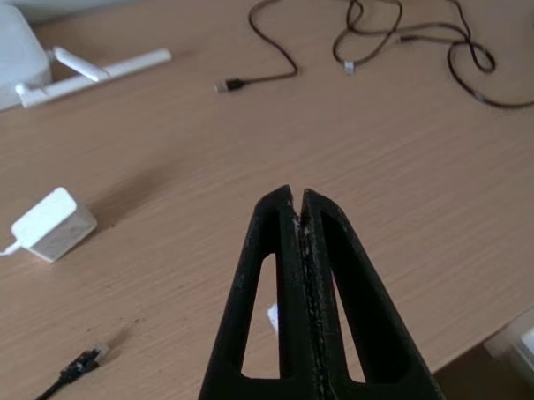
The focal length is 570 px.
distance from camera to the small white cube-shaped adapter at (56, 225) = 47 cm
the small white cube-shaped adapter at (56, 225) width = 6 cm
